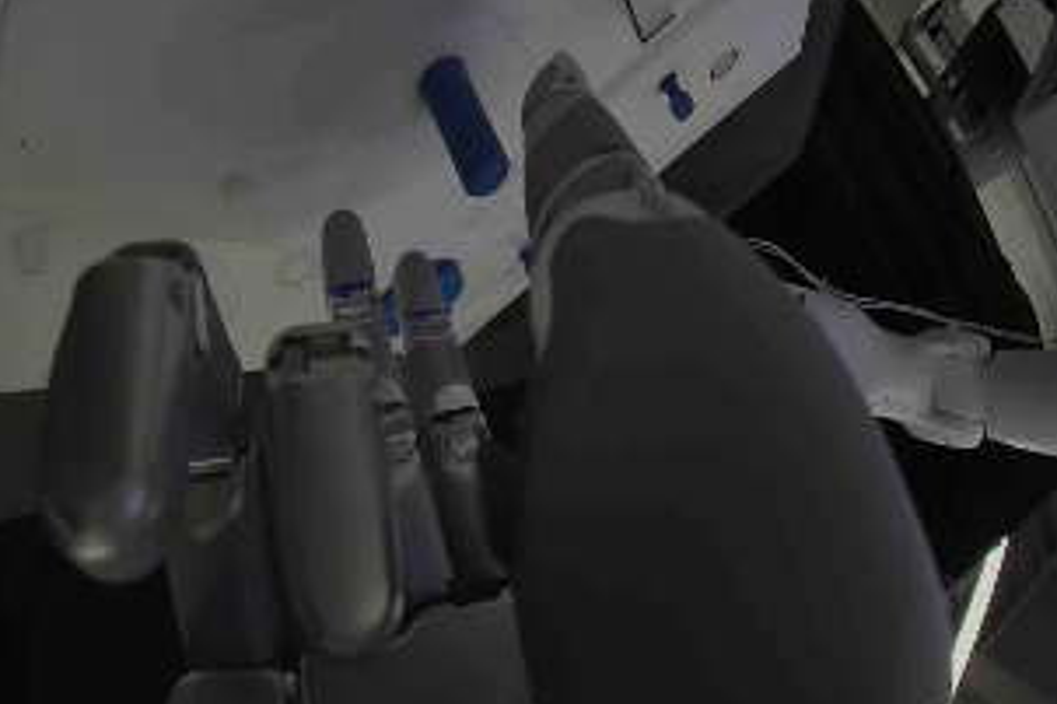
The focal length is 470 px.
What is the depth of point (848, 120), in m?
1.116
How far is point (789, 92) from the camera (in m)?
0.395
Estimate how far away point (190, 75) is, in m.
0.092
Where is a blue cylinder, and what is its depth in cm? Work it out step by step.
Location: (449, 96)
Opposite edges: (437, 65), (493, 190)
Size in pixels = √((493 - 437)² + (190 - 65)²) = 137 px
True size ≈ 3.9 cm
Depth = focal length · true size / size in pixels = 470 · 3.9 / 137 = 13.4 cm
